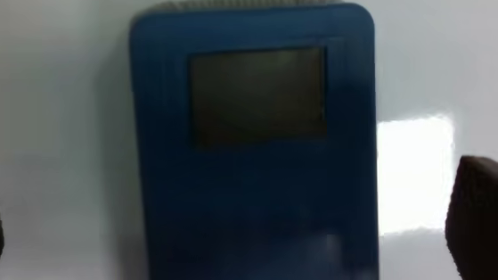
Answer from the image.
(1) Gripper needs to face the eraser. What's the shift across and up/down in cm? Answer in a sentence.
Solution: To aim the arm at the eraser, jog it 0.6 cm right and 1.2 cm up.
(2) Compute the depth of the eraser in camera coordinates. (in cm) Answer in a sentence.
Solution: The camera sees the eraser at a depth of 12.1 cm.
